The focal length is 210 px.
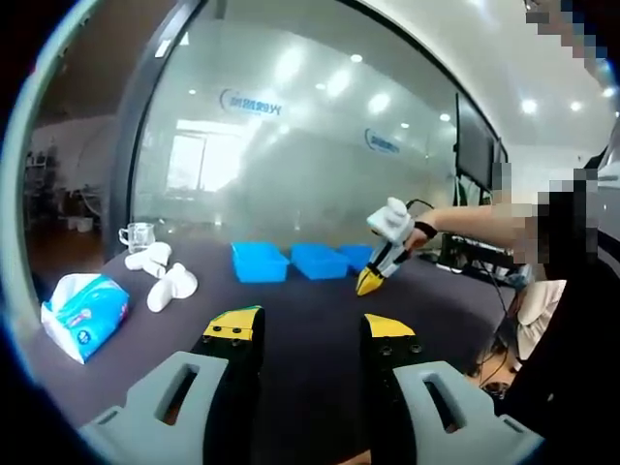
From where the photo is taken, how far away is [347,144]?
84.1 cm

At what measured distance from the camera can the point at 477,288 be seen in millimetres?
511

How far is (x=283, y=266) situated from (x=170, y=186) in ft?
1.622

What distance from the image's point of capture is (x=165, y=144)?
0.526m

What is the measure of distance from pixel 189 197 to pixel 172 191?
67mm

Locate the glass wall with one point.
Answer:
[291, 145]

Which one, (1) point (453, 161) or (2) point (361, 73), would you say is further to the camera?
(1) point (453, 161)

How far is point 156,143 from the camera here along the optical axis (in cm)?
50.8

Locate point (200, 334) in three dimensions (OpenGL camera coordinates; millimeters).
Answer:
(-161, -152, -223)

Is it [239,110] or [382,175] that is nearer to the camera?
[239,110]

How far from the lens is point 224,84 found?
1.866 ft

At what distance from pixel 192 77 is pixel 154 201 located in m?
0.485

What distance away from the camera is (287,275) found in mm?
517

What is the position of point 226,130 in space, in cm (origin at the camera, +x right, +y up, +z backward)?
(-31.4, 33.8, -61.7)

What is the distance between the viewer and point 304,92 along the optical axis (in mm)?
709

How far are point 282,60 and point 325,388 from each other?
3.261 ft

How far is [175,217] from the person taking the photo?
0.593 m

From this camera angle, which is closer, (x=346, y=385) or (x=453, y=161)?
(x=346, y=385)
